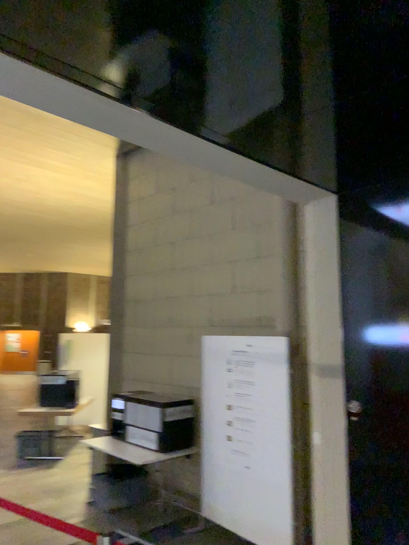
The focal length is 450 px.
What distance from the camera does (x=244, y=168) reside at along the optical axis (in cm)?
278

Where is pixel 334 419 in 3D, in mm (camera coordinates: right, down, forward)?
(942, 1101, 3258)

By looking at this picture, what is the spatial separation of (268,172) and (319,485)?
93.8 inches

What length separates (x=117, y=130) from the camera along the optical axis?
7.43ft

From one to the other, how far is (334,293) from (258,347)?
1.18 m

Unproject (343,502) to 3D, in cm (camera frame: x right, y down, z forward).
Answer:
(97, 165, 316)

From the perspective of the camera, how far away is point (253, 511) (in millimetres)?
4148

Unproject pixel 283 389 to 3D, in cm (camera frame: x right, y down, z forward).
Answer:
(70, 108, 396)

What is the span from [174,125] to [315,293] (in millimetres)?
1862

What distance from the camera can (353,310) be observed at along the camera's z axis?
3.22 meters

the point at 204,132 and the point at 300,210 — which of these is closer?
the point at 204,132

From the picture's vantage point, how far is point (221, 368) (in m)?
4.75

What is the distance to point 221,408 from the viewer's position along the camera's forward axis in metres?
4.70

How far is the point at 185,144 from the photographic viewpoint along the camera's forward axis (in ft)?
8.21

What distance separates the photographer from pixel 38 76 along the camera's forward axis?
6.13 ft

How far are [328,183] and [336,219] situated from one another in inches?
11.8

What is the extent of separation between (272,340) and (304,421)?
741 mm

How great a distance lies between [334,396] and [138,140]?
223cm

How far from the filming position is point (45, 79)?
1876 millimetres
